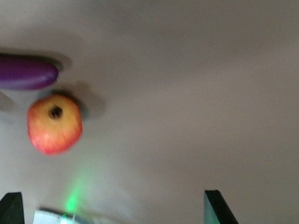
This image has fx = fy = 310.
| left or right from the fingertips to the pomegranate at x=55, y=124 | left |
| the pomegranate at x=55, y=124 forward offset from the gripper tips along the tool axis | 21.4 centimeters |
